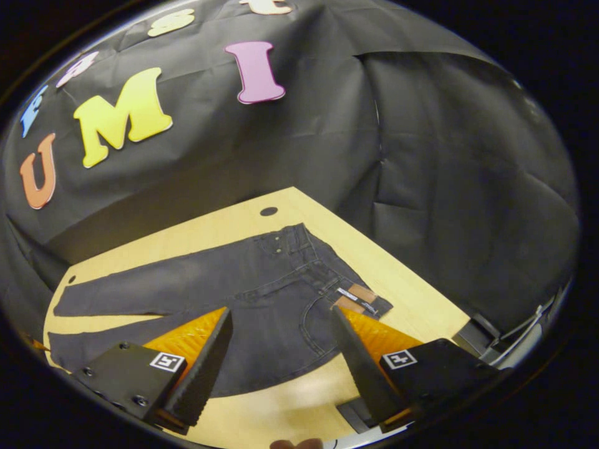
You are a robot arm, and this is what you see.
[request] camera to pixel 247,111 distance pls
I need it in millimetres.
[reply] About 479 mm.
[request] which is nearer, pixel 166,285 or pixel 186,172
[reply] Pixel 166,285.
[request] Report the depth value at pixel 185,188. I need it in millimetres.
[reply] About 503 mm.
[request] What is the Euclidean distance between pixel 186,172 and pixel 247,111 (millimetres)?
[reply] About 266 mm.
